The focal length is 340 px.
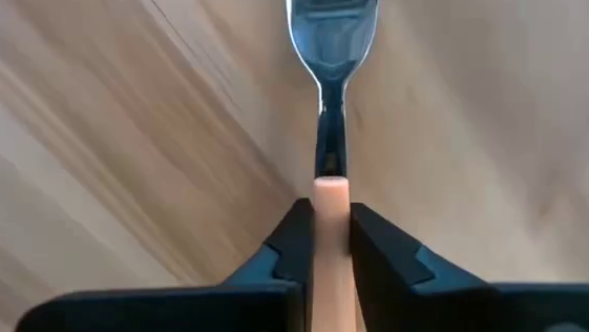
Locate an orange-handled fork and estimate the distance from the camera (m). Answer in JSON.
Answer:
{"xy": [331, 30], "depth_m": 0.094}

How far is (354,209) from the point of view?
9.7cm

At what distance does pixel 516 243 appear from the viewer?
125 millimetres

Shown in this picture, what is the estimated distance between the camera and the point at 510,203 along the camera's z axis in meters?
0.119

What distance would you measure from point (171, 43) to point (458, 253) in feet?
0.414

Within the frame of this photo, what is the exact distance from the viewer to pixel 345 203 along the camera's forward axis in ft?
0.319

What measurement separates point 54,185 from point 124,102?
0.046m

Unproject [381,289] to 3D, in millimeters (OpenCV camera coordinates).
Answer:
(19, 26, 73)

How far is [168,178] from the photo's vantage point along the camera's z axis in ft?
0.407

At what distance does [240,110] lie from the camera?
0.112m

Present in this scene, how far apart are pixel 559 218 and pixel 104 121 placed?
6.48 inches

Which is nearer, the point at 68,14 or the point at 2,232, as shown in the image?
the point at 68,14

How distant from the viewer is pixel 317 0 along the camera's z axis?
9.2 centimetres

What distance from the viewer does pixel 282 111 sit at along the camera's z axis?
0.111 metres

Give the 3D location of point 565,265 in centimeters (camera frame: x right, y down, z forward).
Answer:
(10.5, 3.9, 12.8)

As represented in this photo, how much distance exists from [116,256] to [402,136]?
0.400ft

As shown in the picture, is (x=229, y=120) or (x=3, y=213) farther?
(x=3, y=213)
